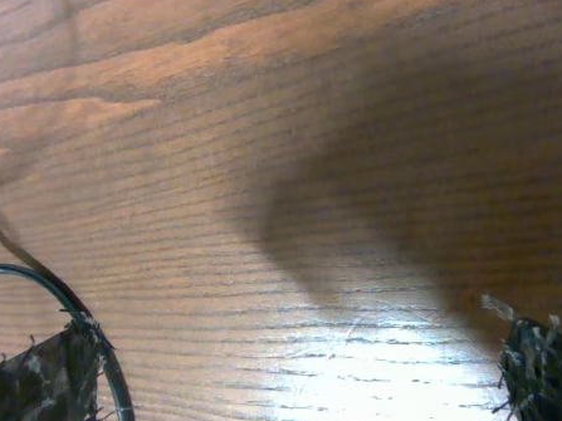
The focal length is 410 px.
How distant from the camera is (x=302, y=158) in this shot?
133 mm

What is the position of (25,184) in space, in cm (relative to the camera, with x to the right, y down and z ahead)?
(-12.4, -1.3, 20.0)

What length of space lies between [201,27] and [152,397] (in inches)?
5.70

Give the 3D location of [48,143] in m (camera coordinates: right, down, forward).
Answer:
(-0.108, -0.031, 0.192)

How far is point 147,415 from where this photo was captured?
0.540 feet

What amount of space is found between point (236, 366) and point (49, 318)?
0.10m

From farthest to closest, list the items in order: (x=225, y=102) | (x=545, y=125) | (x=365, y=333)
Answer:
1. (x=225, y=102)
2. (x=365, y=333)
3. (x=545, y=125)

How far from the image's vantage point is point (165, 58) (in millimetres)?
159

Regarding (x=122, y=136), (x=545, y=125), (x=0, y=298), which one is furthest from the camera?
(x=0, y=298)

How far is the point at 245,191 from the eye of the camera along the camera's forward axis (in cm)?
14.3

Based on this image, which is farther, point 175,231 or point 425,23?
point 175,231

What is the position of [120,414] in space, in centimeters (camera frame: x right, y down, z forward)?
(-6.7, 8.6, 17.2)

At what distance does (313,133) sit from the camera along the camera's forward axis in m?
0.13

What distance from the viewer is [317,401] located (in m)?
0.13

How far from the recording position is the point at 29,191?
19.9cm

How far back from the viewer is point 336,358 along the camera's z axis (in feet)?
0.42

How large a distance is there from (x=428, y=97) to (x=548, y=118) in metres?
0.03

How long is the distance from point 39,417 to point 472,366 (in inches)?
4.07

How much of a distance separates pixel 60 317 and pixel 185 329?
0.239ft

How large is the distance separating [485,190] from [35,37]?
20.8cm

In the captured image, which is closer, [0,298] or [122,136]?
[122,136]

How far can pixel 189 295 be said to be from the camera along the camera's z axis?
15.4cm

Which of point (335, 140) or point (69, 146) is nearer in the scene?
point (335, 140)
